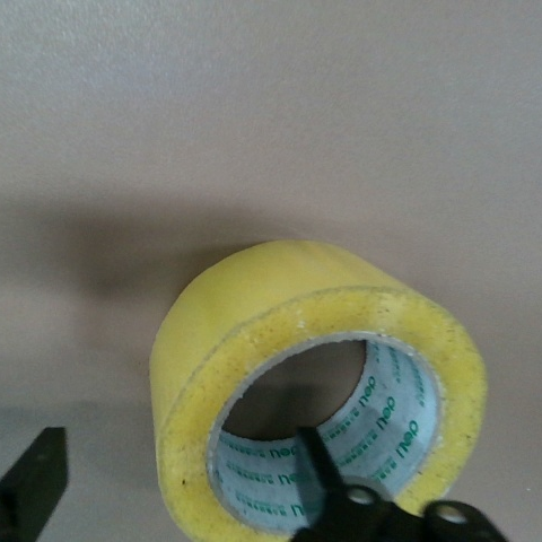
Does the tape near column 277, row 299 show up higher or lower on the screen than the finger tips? higher
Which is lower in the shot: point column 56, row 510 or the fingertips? point column 56, row 510
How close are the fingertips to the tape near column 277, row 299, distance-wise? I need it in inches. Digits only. 3.0
